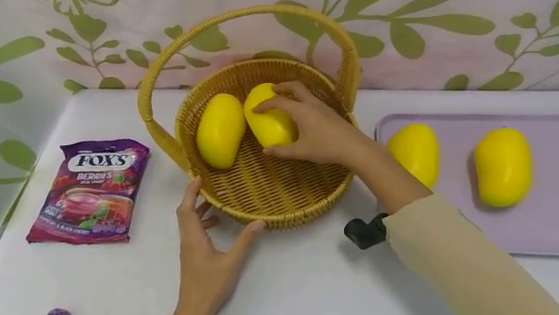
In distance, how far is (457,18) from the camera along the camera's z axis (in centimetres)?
54.0

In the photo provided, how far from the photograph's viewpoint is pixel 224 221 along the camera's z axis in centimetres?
59.0

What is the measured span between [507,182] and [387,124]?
181 millimetres

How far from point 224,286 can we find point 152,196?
0.617ft

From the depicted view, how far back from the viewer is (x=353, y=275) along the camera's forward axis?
0.538 m

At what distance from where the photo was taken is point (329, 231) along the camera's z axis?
57.0 cm

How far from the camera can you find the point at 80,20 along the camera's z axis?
1.900ft

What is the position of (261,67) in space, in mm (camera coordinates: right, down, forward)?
(-27, -149, 654)

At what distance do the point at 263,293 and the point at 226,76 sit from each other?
0.329m

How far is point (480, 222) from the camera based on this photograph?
525 mm

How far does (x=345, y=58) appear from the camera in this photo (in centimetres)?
49.9

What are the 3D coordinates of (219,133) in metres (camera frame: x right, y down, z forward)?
(-0.079, -0.036, 0.586)

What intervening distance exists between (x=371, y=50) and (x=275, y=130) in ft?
0.621

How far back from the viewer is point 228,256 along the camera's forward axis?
500mm

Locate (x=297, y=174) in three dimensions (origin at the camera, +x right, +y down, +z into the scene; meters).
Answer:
(0.025, 0.025, 0.602)

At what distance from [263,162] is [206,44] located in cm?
19.8

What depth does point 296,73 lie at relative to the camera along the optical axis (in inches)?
25.18
